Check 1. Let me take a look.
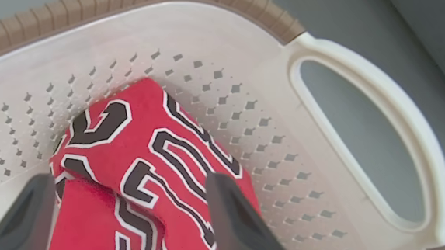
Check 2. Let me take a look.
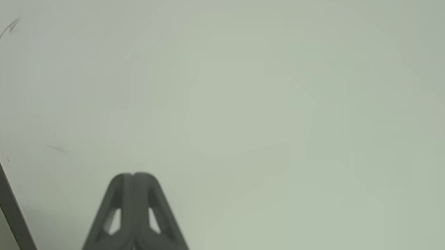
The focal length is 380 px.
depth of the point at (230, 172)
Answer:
79.9 cm.
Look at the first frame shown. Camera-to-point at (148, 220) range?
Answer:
17.5 cm.
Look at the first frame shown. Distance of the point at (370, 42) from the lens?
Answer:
44.0 cm.
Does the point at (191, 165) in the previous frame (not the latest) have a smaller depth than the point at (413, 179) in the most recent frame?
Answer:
Yep.
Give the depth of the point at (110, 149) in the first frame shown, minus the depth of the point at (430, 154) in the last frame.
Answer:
-59.9 cm.
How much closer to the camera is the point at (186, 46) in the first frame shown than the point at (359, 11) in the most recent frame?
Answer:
45.6 cm.
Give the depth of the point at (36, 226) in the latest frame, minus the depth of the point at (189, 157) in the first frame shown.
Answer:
64.5 cm.
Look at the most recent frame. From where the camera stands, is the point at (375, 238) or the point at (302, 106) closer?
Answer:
The point at (302, 106).
